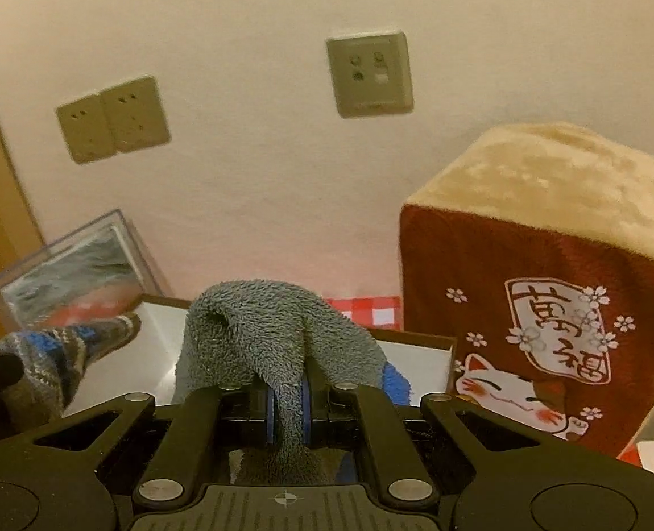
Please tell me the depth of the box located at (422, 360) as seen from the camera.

0.343 metres

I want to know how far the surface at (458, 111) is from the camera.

0.431 metres

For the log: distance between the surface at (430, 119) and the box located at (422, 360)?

0.261 metres

